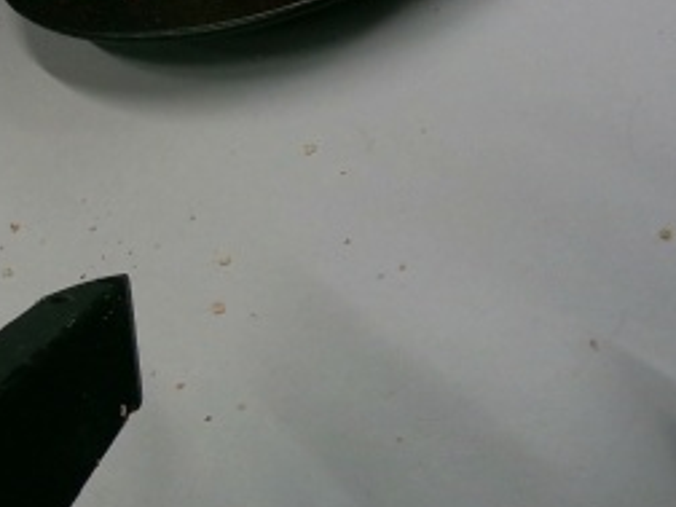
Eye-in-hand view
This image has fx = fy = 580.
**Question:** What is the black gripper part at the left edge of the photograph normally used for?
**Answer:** Grasping and holding objects

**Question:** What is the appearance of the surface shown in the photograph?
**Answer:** It is a plain white surface scattered with small brownish crumbs.

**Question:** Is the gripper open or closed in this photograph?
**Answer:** Cannot be determined; only one finger is visible

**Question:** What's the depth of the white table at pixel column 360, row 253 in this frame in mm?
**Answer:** 139 millimeters

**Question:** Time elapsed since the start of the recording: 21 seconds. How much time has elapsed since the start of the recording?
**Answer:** 21 seconds

